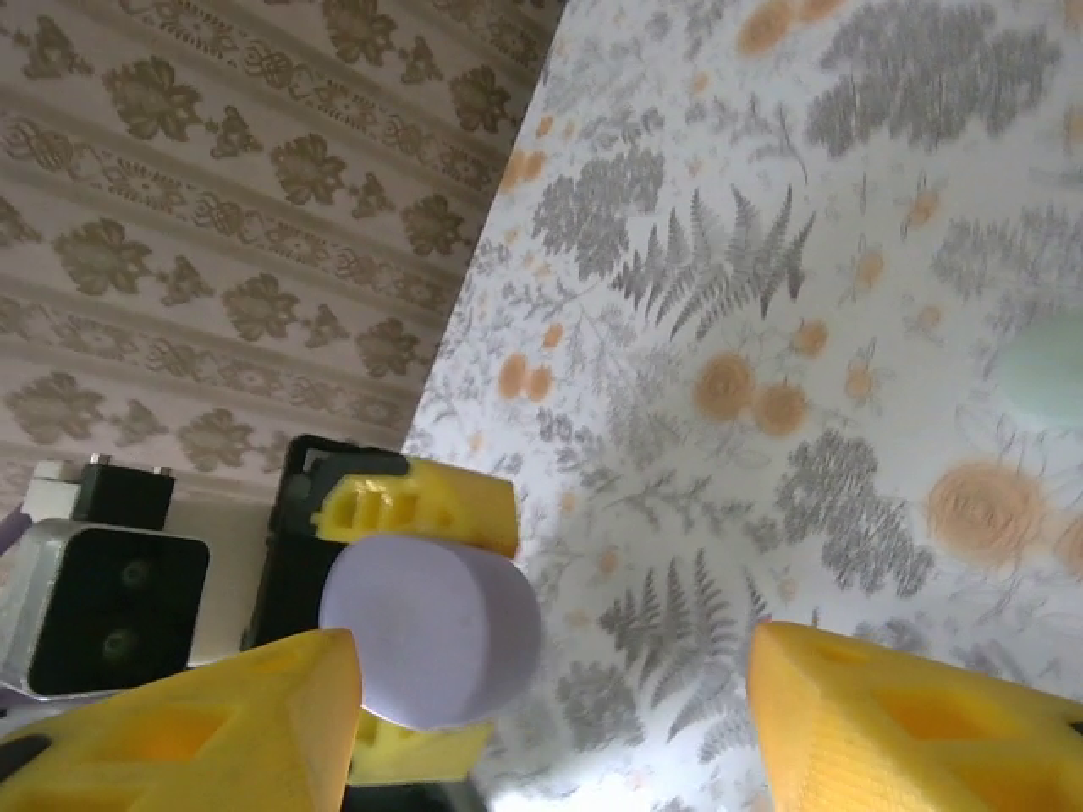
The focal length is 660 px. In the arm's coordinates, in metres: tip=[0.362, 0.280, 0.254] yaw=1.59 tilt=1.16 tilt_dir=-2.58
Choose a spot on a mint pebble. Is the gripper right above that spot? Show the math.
Mint pebble: pixel (1046, 373)
Where the gripper would land: (1062, 693)
Gap right in the picture: about 0.036 m, ignoring height (the point only appears left of the landing spot because of the viewpoint)
Gap up in the picture: about 0.102 m
Picture right, in the arm's axes = (cos(yaw), sin(yaw)) = (cos(1.59), sin(1.59)) = (-0.019, 1.000)
Picture up, in the arm's axes = (-sin(yaw), cos(yaw)) = (-1.000, -0.019)
Move = gap right * picture right + gap up * picture up = 0.036 * (-0.019, 1.000) + 0.102 * (-1.000, -0.019) = (-0.103, 0.034) m
Target = tip + move = (0.362, 0.280) + (-0.103, 0.034) = (0.259, 0.314) m
Distance to move = sqrt((-0.103)^2 + 0.034^2) = 0.108 m
Lined up (within 0.02 m)? 0.108 >= 0.02, so no
